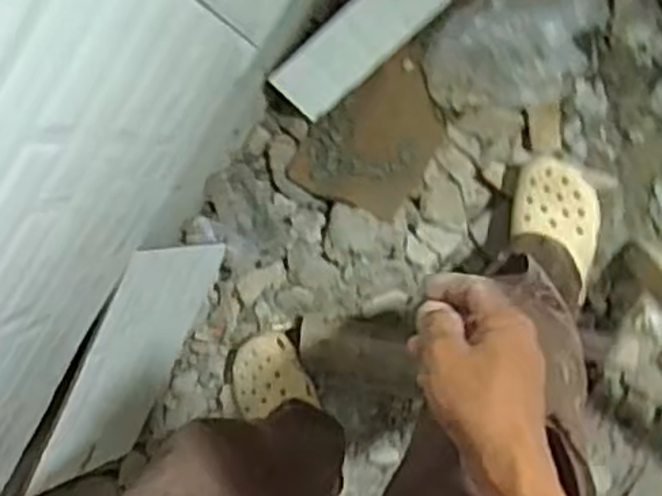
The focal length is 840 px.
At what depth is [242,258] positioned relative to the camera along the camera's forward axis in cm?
126.0

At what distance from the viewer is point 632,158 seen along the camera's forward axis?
47.80 inches

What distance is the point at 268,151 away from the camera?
1.253 metres

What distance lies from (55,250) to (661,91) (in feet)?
2.986

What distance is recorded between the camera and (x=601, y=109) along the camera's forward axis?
3.983ft

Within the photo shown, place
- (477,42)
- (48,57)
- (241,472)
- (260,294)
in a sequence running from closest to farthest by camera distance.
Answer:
1. (48,57)
2. (241,472)
3. (477,42)
4. (260,294)

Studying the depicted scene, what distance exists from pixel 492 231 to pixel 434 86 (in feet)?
0.748

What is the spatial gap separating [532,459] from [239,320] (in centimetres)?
85.6

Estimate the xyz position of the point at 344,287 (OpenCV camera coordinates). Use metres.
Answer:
(0.020, 0.057, 1.231)

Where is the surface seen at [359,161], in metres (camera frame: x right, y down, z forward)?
(0.041, -0.126, 1.214)

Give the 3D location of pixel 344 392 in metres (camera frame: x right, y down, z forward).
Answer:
(0.020, 0.215, 1.264)

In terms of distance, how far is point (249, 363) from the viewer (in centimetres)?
122.2

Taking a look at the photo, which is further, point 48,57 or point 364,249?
point 364,249

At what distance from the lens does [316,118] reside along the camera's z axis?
1.214 metres

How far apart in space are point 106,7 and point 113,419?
876 millimetres

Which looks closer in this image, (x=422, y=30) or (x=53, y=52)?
(x=53, y=52)

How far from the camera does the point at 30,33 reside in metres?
0.378

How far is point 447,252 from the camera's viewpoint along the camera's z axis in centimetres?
124.7

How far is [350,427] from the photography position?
4.185ft

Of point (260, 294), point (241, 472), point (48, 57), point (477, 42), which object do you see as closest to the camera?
point (48, 57)

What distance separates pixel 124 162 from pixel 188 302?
0.600 metres

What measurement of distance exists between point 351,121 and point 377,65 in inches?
3.55
